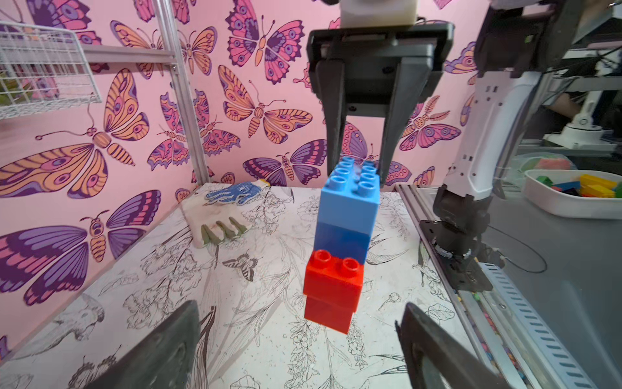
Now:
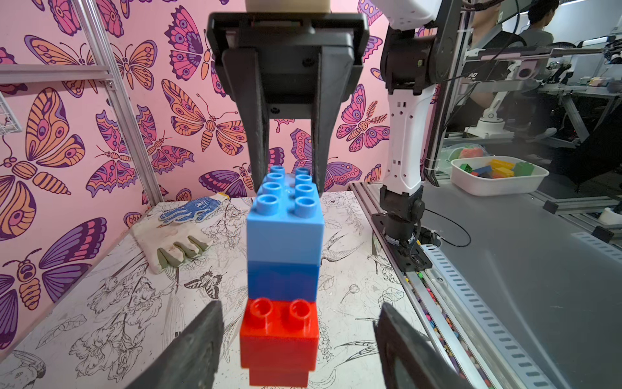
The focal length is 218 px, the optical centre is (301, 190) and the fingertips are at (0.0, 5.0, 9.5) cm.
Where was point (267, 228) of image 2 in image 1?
[336, 199]
